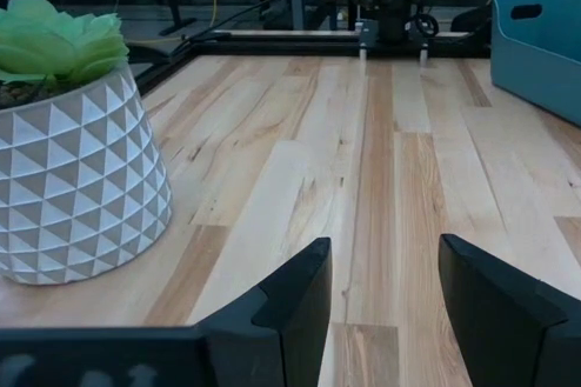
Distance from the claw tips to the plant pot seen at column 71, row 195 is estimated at 22.1 cm.
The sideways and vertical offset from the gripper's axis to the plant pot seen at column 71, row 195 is 18.3 cm to the left and 3.0 cm down.
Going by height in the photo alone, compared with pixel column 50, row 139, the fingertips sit lower.
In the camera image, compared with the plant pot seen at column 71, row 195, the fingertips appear lower.
